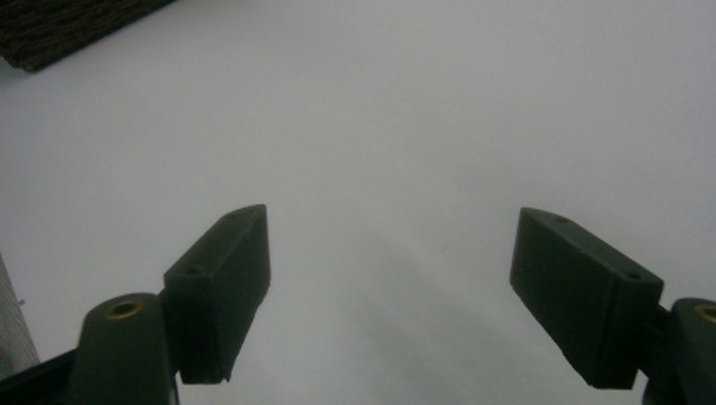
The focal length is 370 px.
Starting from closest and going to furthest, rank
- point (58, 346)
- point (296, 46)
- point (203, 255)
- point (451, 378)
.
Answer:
point (203, 255) < point (451, 378) < point (58, 346) < point (296, 46)

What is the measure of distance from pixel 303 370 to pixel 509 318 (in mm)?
95

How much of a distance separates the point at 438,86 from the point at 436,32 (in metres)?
0.064

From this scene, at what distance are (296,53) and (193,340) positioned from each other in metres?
0.272

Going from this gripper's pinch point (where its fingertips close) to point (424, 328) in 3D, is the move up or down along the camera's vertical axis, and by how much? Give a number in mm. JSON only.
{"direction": "down", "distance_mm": 51}

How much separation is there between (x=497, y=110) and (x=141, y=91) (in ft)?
0.882

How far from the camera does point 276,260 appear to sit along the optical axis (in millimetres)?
195

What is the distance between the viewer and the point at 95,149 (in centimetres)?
25.9

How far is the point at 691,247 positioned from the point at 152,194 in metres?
0.295

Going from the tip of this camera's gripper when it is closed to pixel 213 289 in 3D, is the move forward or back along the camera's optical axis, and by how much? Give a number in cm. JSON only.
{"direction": "back", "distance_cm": 4.8}

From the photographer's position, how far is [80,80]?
0.308 meters

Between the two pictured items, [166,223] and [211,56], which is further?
[211,56]

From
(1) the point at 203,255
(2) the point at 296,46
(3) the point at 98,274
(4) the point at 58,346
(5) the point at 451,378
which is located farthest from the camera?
(2) the point at 296,46

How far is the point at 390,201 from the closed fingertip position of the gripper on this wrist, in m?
0.096

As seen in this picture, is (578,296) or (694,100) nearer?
(578,296)

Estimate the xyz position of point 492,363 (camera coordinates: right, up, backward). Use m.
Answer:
(0.058, -0.069, -0.156)

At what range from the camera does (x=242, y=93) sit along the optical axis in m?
0.274

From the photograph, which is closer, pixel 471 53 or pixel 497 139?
pixel 497 139

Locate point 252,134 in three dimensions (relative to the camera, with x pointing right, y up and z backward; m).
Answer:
(-0.071, 0.047, -0.250)

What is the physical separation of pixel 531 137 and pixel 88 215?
0.908 ft

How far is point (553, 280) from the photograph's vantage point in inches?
3.28

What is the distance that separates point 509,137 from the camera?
0.735ft

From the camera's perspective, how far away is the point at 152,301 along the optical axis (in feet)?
0.214

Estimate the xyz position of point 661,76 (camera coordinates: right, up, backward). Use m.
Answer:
(0.199, 0.082, -0.239)

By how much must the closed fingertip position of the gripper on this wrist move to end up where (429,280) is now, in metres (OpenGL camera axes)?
(0.027, -0.032, -0.067)

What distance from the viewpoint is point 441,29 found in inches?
11.51

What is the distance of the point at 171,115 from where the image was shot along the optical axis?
0.269 metres
